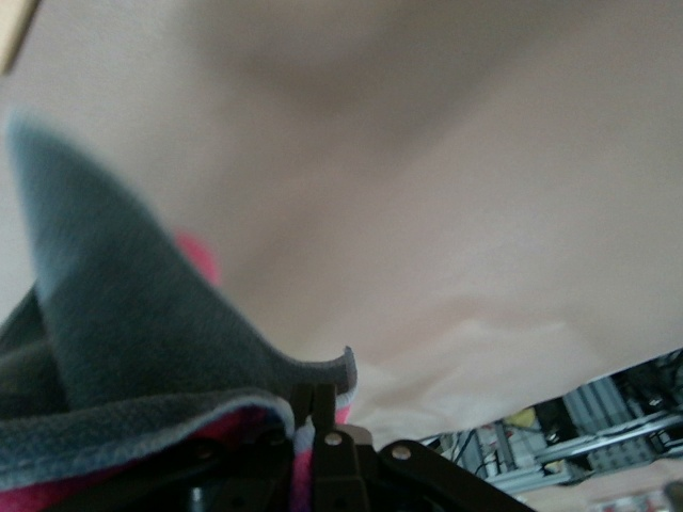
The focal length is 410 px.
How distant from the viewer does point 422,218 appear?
42.1 cm

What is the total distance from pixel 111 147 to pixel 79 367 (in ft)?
0.875

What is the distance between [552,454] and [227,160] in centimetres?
141.9

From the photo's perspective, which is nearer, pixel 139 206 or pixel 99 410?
pixel 99 410

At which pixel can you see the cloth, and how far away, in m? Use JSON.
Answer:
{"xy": [128, 363], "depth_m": 0.143}

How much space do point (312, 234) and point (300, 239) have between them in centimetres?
1.5

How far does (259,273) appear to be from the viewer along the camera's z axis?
46.8 cm

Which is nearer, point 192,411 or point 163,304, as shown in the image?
point 192,411

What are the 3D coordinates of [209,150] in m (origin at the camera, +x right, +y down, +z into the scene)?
(-0.116, -0.092, 0.354)

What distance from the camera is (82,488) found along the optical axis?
0.338 feet

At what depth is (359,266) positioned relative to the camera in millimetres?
467

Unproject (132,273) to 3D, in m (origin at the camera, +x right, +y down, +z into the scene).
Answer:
(-0.086, 0.006, 0.167)

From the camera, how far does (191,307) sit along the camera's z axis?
163 mm

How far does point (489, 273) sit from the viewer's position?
1.601ft

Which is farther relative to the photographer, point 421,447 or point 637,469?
point 637,469

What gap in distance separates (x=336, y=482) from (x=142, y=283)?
0.377ft

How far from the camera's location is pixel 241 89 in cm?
31.8

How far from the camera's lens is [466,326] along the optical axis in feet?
1.858
